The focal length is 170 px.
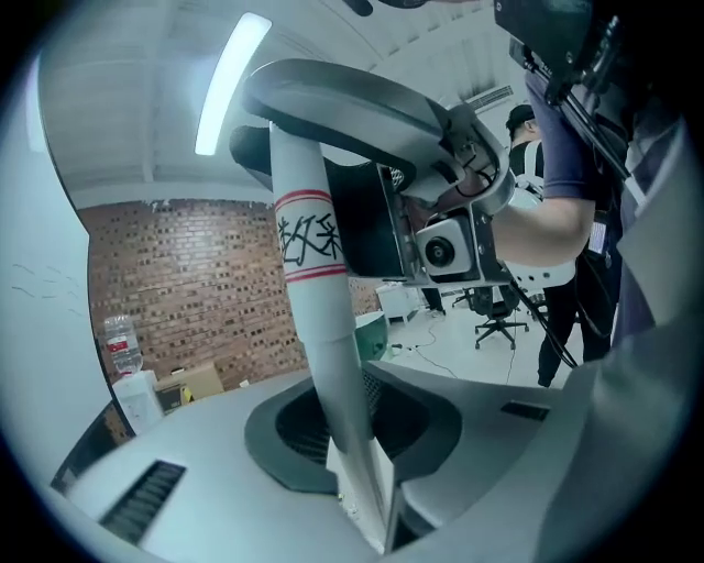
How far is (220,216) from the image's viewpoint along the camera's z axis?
1617 mm

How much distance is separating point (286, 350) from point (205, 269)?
1.270m

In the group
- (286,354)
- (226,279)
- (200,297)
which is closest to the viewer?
(200,297)

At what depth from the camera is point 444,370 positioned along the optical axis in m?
1.377

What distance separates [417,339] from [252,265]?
2486 millimetres

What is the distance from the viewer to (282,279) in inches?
79.88

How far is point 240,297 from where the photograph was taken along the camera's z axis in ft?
5.274

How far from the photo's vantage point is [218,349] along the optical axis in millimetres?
1301

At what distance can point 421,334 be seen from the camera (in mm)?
2413

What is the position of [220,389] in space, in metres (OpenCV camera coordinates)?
(-1.002, 0.913, 0.969)

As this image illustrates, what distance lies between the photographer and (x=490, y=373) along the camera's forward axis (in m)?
1.037

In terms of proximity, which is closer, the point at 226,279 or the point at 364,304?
the point at 226,279

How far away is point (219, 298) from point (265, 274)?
602mm

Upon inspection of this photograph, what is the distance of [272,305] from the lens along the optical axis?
6.055ft

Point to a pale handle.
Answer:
(318, 331)

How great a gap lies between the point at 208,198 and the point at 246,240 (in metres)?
0.718

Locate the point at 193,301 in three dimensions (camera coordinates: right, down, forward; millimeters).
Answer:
(-1475, 258, 1245)

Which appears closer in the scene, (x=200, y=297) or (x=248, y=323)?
(x=200, y=297)
